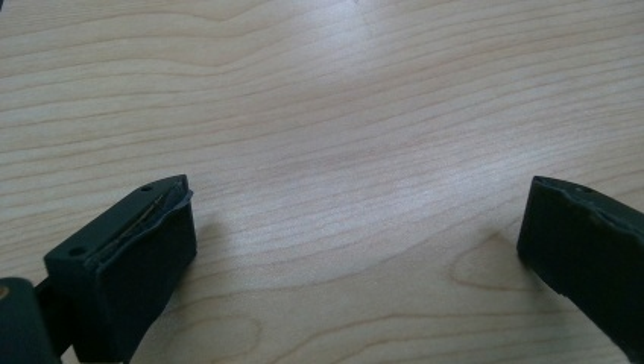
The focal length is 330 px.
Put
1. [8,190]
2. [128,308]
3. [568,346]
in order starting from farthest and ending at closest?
[8,190] → [568,346] → [128,308]

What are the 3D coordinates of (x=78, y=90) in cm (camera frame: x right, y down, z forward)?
(-9.4, -3.6, 12.6)

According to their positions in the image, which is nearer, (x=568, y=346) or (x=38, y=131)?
(x=568, y=346)

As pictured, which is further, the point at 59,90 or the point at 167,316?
the point at 59,90

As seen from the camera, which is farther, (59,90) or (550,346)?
(59,90)

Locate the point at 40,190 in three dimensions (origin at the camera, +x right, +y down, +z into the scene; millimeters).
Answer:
(-95, 3, 110)

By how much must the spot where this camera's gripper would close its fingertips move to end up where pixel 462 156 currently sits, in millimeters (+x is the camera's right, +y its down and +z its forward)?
(38, -11, 1)

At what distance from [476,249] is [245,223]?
0.235 feet

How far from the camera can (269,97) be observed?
123 mm

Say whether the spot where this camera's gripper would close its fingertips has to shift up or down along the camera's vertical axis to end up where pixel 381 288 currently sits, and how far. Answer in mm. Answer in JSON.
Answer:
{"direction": "down", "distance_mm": 29}

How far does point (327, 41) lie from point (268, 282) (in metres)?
0.10

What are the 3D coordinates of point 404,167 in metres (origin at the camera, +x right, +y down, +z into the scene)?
(0.028, -0.005, 0.111)

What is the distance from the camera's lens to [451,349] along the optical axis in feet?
0.29

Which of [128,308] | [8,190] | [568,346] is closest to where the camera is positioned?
[128,308]

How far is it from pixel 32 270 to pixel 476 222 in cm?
13.7

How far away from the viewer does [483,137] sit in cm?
11.6

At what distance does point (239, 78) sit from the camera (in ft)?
0.41

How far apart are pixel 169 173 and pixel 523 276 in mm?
116

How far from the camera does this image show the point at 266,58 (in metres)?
0.13

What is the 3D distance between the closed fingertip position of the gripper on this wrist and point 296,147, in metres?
0.02

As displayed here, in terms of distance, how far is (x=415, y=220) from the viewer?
10.4cm

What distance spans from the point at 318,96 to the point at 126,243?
0.08 meters

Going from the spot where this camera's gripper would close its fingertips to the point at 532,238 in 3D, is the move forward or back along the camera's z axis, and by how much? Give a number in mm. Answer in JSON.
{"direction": "back", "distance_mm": 30}

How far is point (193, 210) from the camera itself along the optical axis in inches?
4.19

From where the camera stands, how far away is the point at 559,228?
0.07 meters

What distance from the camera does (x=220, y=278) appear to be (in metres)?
0.10

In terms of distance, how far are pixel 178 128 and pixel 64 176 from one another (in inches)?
1.61
